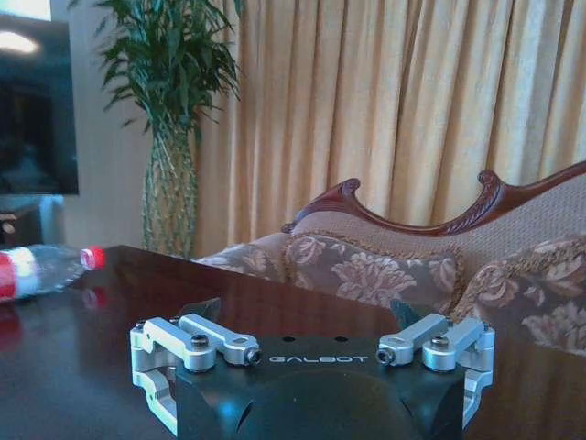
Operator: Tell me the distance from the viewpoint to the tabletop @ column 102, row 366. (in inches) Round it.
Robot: 13 inches
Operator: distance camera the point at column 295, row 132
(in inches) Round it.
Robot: 91 inches
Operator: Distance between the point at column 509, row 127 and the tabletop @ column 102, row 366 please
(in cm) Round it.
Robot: 204 centimeters
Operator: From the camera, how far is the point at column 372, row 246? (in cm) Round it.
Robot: 150 centimeters
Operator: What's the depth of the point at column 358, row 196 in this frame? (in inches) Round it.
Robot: 87 inches
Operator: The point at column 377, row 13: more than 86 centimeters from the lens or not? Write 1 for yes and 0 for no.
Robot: 1
